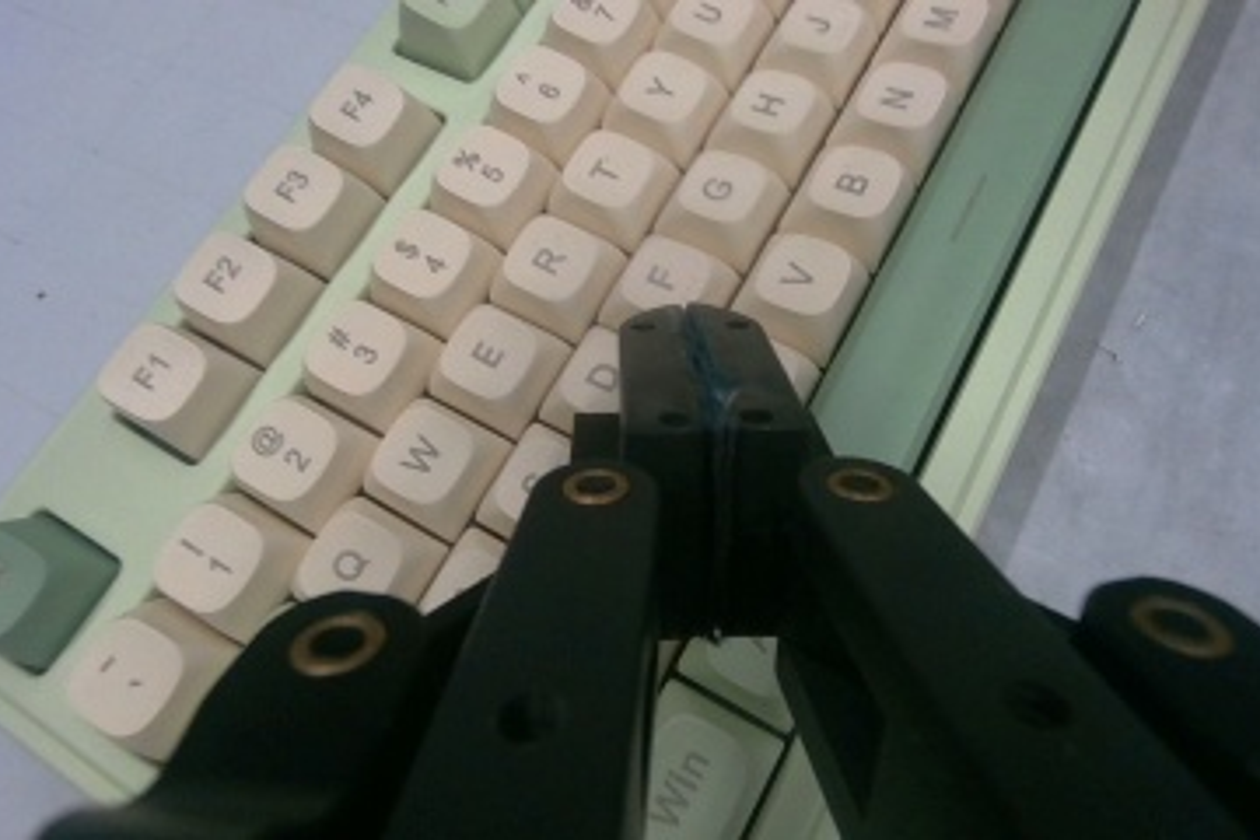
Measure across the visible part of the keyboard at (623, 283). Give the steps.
True size ~ 20.2 cm
Edges: (23, 475), (1153, 114)
Size in the image = sqrt((1153 - 23)**2 + (475 - 114)**2) = 1186 px
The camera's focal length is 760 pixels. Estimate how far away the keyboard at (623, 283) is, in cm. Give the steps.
Depth = focal length * true size / size in the image = 760 * 20.2 / 1186 = 12.9 cm
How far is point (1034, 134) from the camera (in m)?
0.122
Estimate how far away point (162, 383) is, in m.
0.119
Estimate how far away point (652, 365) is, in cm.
9.4
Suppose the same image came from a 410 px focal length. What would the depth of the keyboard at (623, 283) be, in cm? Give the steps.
Depth = focal length * true size / size in the image = 410 * 20.2 / 1186 = 7.0 cm
